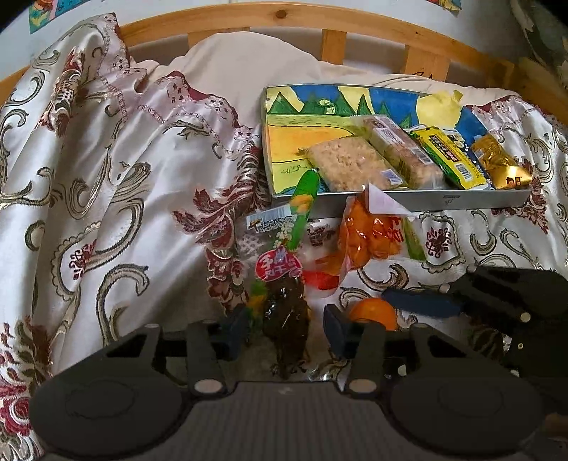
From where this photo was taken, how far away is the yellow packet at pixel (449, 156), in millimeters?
273 millimeters
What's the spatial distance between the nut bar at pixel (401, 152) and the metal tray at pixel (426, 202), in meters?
0.067 meters
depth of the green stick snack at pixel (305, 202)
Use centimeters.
19.6 centimeters
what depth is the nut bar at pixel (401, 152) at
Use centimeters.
26.3 centimeters
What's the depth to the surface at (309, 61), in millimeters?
375 millimeters
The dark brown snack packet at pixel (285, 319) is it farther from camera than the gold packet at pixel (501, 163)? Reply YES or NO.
NO
